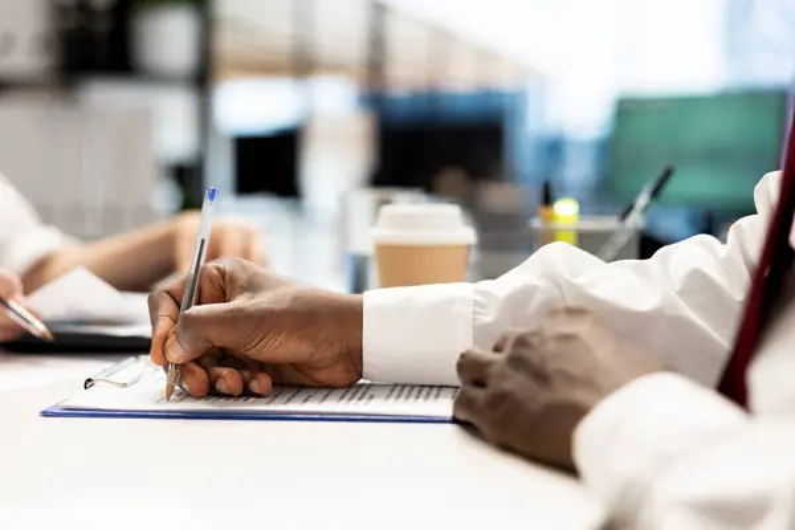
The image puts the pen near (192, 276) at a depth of 955 mm.
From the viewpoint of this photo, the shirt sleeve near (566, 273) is 926 mm away.
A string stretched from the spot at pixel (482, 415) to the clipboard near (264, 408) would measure 155 mm.
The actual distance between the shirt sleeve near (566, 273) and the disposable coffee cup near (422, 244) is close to 286 mm.
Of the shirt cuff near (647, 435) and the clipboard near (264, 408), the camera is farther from the clipboard.
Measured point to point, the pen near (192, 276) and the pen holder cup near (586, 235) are 482 mm apart.
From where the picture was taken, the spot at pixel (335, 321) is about 940 mm away.
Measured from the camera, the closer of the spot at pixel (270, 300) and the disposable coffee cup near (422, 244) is the spot at pixel (270, 300).
